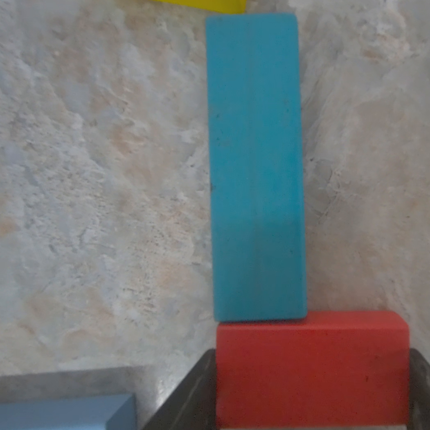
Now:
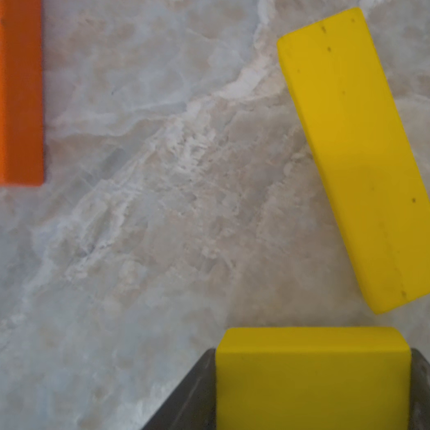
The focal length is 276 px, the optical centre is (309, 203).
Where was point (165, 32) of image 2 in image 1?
out of view
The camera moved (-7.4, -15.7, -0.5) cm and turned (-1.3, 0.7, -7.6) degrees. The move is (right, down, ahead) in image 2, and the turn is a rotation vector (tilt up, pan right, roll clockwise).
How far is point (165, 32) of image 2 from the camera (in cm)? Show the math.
Same point in image 1: out of view, so can't triangulate
Depth by eye ≈ 10.3 cm
